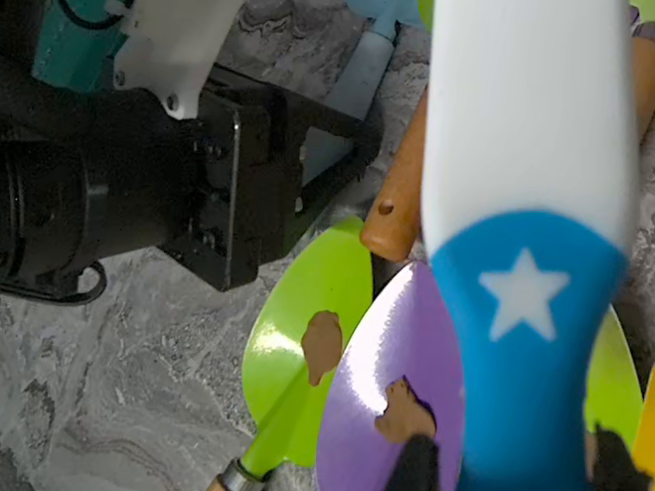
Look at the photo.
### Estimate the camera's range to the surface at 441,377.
about 11.1 inches

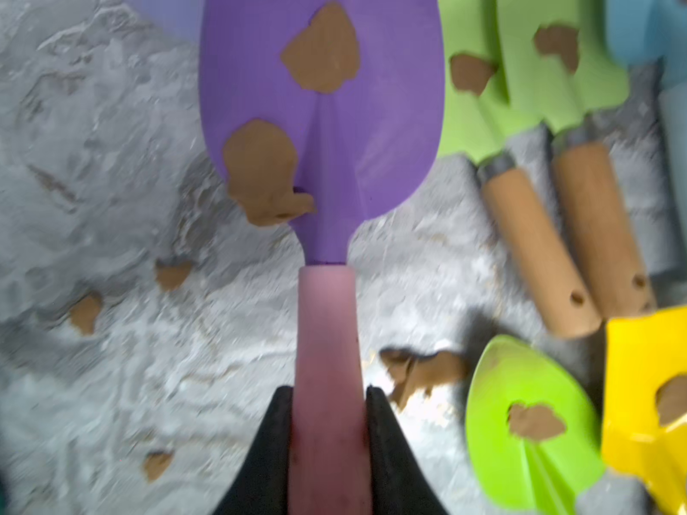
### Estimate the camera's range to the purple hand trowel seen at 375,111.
about 3.5 inches

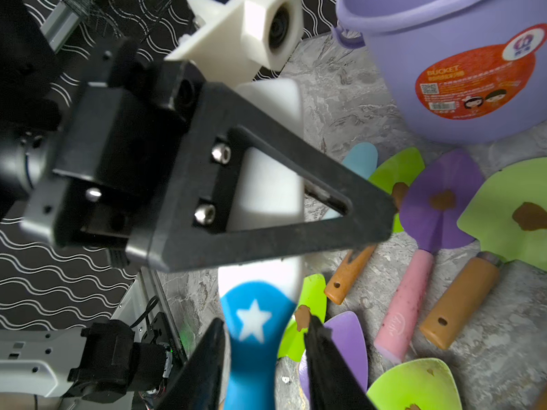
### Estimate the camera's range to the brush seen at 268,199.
about 3.5 inches

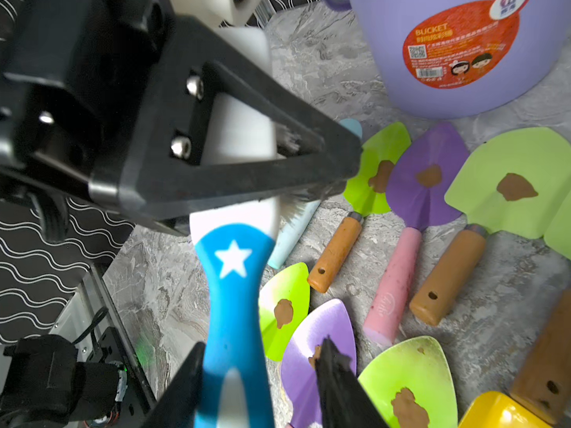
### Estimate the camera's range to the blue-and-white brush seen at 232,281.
about 3.3 inches

